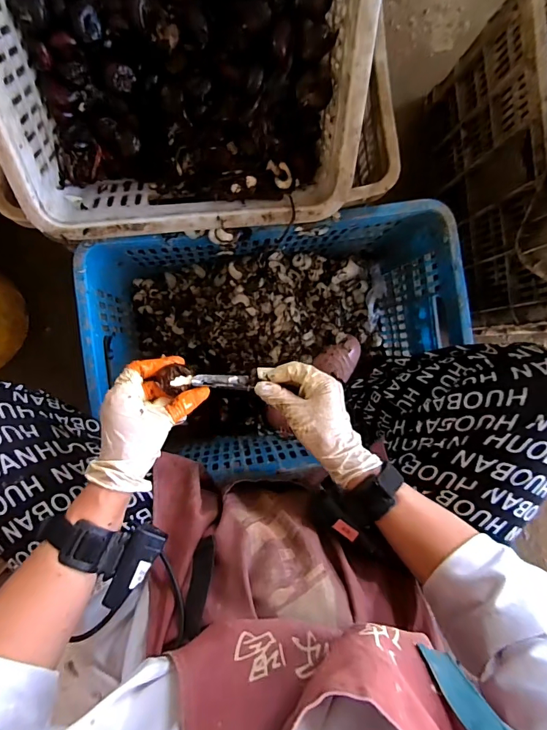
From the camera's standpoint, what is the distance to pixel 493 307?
695mm

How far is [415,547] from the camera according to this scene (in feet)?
1.215

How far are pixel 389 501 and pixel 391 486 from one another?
0.014 meters

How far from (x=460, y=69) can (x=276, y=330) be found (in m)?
0.574

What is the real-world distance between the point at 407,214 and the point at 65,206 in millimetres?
435

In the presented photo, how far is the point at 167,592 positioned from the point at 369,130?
2.053ft

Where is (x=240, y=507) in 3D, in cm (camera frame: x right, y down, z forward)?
(-3.7, 15.5, 43.5)

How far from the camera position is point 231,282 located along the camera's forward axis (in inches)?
24.35

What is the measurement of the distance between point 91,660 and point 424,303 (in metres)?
0.617

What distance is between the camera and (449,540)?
364 mm

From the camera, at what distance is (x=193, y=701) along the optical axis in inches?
9.29

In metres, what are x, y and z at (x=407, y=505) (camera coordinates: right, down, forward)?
(0.124, 0.130, 0.377)

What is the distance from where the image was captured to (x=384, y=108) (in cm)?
50.1

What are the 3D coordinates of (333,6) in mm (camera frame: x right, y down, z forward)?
(59, -354, 377)

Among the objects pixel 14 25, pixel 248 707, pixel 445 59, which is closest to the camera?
pixel 248 707

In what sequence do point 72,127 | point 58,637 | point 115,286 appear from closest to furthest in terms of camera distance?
point 58,637 → point 72,127 → point 115,286

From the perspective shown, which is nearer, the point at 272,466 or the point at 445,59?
the point at 272,466

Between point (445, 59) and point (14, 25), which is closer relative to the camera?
point (14, 25)

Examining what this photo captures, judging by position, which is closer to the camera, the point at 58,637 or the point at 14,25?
the point at 58,637

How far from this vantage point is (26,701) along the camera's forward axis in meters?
0.288

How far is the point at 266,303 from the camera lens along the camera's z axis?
641 mm

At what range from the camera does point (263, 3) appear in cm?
37.2

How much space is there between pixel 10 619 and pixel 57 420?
20.0 cm
